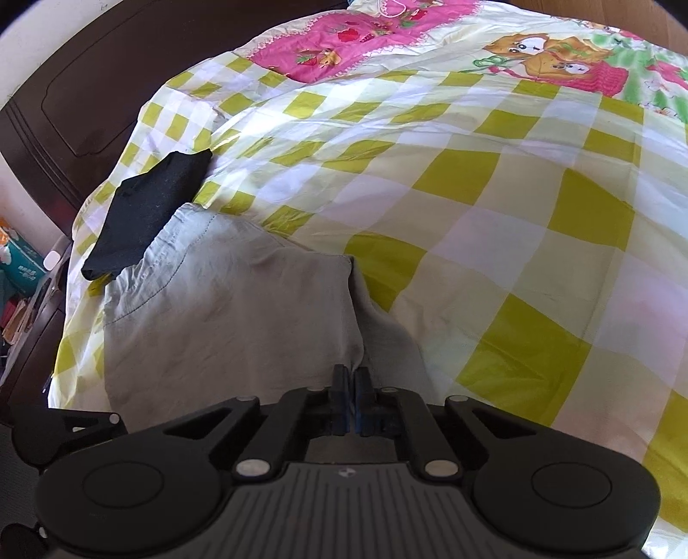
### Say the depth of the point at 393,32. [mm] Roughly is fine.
628 mm

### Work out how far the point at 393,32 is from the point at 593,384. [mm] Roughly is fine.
908 mm

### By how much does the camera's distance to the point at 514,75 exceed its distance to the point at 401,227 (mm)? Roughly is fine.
102 mm

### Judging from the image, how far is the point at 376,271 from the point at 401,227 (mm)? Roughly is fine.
39 mm

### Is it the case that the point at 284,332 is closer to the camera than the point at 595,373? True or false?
false

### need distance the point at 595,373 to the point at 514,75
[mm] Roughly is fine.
411 mm

